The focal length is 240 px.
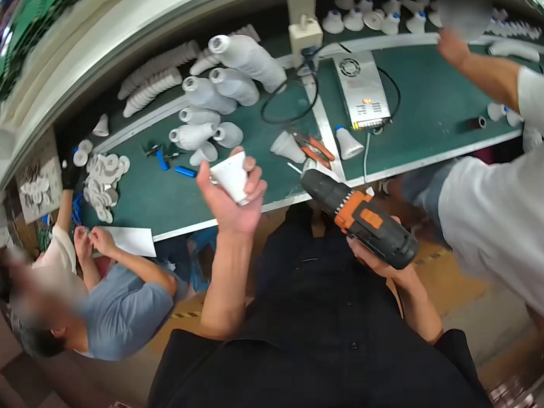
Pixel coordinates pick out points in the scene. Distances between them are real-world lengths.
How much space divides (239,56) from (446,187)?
65.7 cm

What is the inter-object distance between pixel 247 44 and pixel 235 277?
408 mm

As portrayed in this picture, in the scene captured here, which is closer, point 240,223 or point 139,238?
point 240,223

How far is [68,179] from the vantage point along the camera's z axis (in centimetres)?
70.6

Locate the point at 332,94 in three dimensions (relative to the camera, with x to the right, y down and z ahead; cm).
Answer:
(17.3, -31.3, 61.5)

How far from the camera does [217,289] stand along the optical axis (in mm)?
389

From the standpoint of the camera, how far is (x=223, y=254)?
0.381 m

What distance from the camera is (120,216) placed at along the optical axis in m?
0.792

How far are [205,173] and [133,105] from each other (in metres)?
0.574

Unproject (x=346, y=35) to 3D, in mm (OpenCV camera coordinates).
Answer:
(237, -536, 586)

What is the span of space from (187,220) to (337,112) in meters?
0.575

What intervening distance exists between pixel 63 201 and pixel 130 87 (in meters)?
0.546

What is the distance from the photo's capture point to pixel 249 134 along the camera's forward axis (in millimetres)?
678

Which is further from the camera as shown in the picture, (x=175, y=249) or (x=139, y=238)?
(x=175, y=249)

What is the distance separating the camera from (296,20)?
13.70 inches

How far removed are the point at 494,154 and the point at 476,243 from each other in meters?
0.752

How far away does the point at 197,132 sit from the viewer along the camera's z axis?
21.17 inches

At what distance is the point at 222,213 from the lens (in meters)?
0.363

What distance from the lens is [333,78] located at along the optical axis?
0.602 meters

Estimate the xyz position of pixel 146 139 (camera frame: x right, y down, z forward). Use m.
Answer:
(-0.436, -0.222, 0.717)

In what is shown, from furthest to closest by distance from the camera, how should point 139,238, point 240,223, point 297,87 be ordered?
point 139,238 → point 297,87 → point 240,223

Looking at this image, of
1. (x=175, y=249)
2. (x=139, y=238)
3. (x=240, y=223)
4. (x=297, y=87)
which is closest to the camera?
(x=240, y=223)
